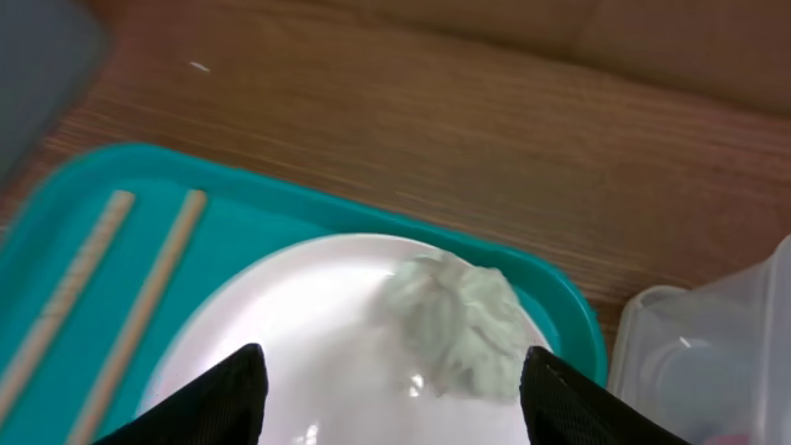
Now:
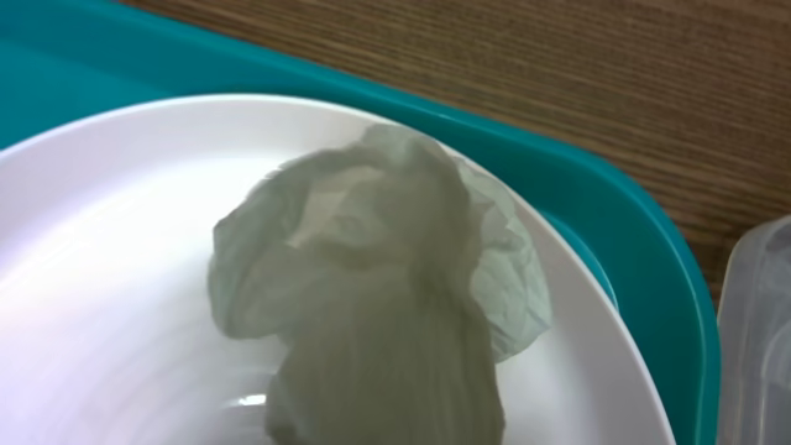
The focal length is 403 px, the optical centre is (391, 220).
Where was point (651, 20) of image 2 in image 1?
[580, 170]
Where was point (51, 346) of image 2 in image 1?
[270, 359]
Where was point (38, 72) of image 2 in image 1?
[249, 218]
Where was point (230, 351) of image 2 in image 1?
[353, 363]
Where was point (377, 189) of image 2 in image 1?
[426, 279]
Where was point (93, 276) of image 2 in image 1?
[288, 324]
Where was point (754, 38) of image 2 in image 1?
[643, 179]
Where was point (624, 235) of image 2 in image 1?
[558, 300]
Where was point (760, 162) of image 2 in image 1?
[647, 254]
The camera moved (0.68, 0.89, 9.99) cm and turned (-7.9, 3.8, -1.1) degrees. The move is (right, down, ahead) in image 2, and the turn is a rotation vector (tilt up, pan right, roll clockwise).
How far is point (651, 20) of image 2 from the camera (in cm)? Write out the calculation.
Same point in image 1: (580, 170)
Lens distortion: small
Corrected for the turn = (580, 170) rotated by (7.9, -3.8, 1.1) degrees = (554, 118)
Shift in y = 118 - 20 = 98 px
Pixels from centre = 118 - 220 = -102 px
Depth = (focal length * move down - pixels from centre * move ahead) / shift = (403 * 0.89 - (-102) * 9.99) / 98 = (358.67 - (-1018.98)) / 98 = 1377.65 / 98 = 14.1 cm
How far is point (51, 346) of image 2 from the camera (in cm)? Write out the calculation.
Same point in image 1: (270, 359)
Lens distortion: small
Corrected for the turn = (270, 359) rotated by (7.9, -3.8, 1.1) degrees = (243, 299)
Shift in x = 243 - 51 = 192 px
Pixels from centre = 243 - 391 = -148 px
Depth = (focal length * move right - pixels from centre * move ahead) / shift = (403 * 0.68 - (-148) * 9.99) / 192 = (274.04 - (-1478.52)) / 192 = 1752.56 / 192 = 9.1 cm
